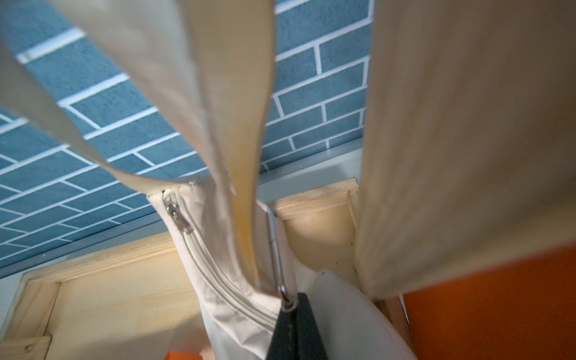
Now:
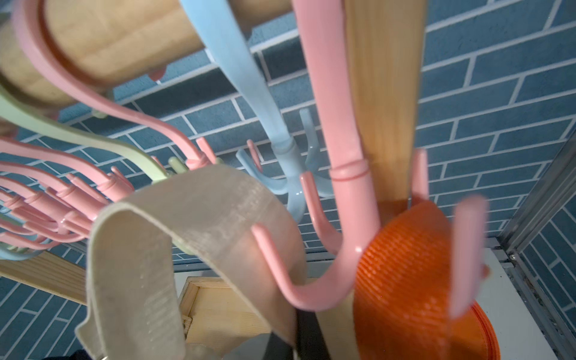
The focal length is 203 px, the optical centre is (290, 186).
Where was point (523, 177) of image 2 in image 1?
out of view
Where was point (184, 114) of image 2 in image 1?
out of view
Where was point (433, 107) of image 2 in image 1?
out of view
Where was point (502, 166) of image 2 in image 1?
out of view
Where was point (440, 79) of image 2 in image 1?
out of view
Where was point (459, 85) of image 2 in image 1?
out of view
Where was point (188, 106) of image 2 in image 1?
out of view
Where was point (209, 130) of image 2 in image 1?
out of view
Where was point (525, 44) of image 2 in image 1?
out of view
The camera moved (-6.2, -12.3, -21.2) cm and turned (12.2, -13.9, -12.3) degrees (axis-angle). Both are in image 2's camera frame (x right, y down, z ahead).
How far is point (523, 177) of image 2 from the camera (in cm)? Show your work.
Same point in image 1: out of view, so can't triangulate
Estimated depth: about 36.2 cm
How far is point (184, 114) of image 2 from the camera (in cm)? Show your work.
Same point in image 1: out of view, so can't triangulate
Estimated depth: about 31.7 cm
